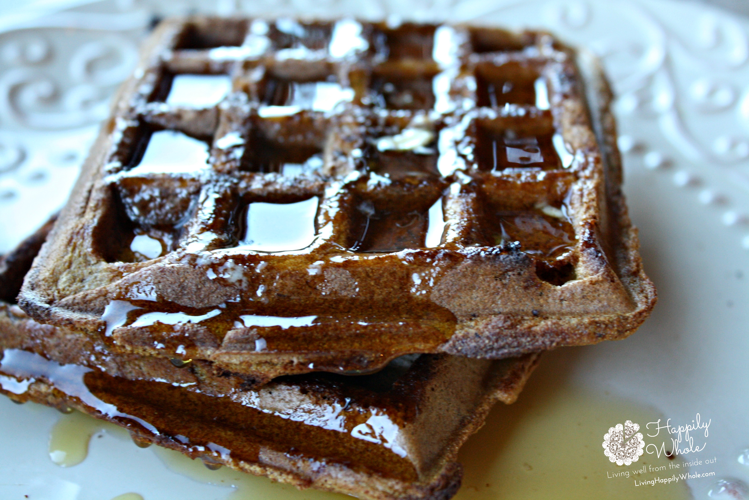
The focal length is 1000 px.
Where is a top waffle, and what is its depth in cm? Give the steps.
Position in the image: (347, 201)
Opposite edges: (64, 211), (617, 188)
Span in the image = √((617 - 64)² + (211 - 188)²) = 553 px
Actual span ≈ 10.5 cm
Depth = focal length × actual span / span in the image = 1000 × 10.5 / 553 = 19.0 cm
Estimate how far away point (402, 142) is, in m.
0.20
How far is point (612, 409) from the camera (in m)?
0.19
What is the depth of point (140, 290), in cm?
17.3
